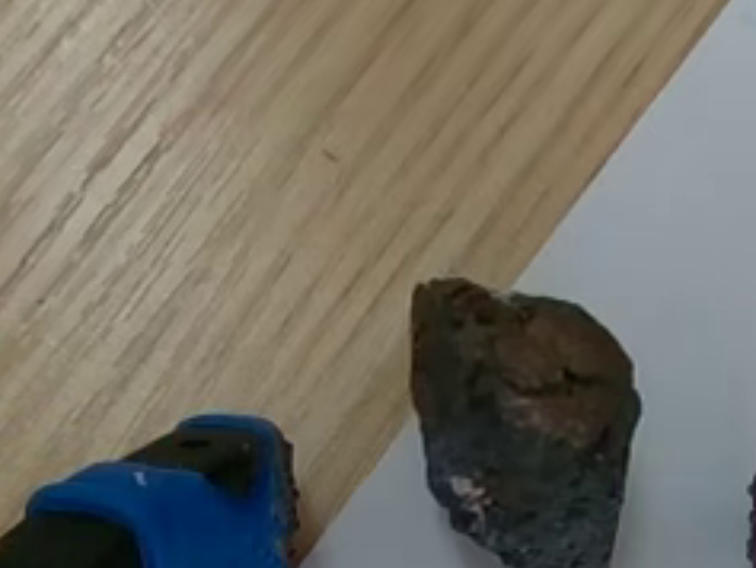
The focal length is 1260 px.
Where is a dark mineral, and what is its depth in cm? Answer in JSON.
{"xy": [518, 381], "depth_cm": 10.1}
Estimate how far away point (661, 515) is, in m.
0.121
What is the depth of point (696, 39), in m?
0.133
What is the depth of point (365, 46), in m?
0.131
